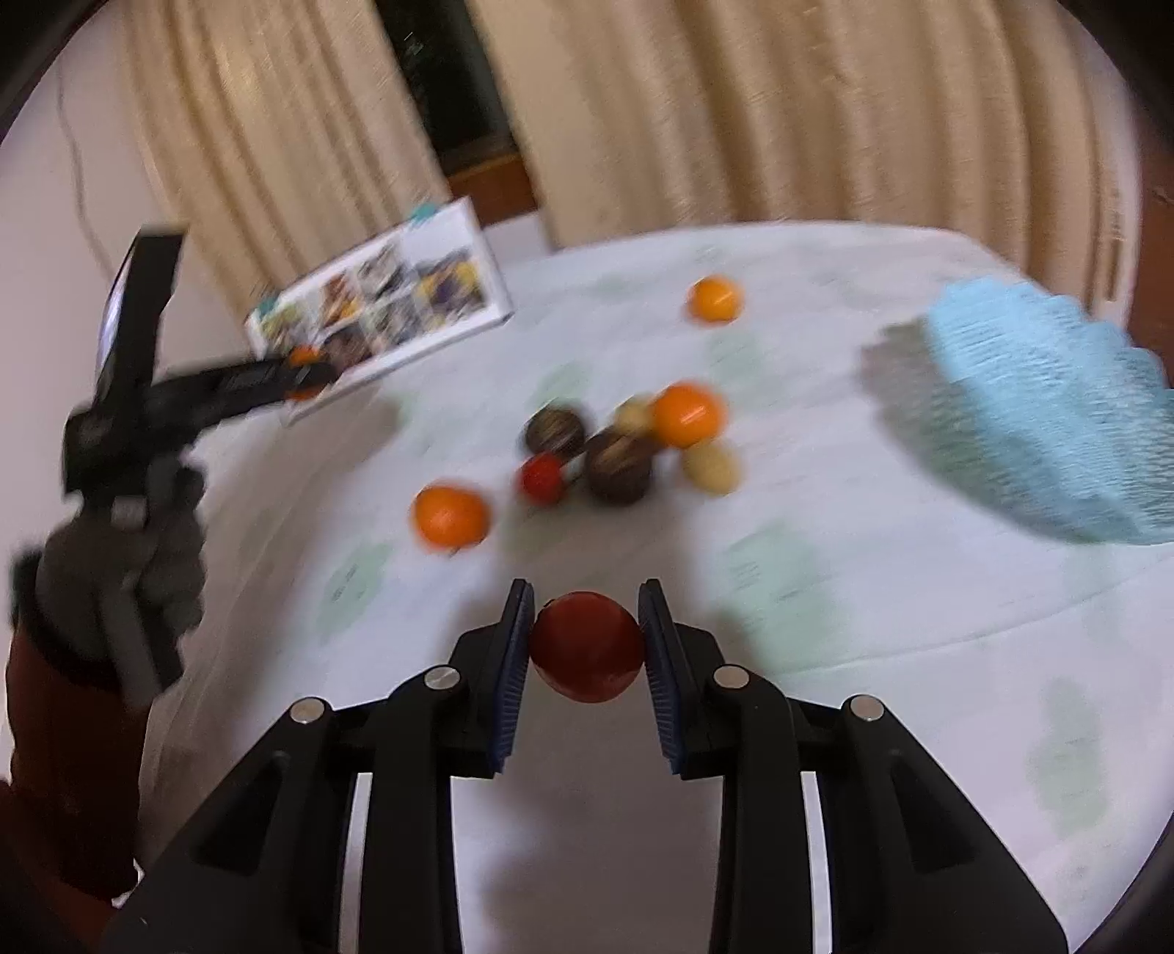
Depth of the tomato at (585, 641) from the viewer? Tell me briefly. 9.8 cm, roughly.
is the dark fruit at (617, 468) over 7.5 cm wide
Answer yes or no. No
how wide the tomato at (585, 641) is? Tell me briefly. 2.8 cm wide.
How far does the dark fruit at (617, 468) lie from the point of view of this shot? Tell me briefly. 20.8 cm, roughly.
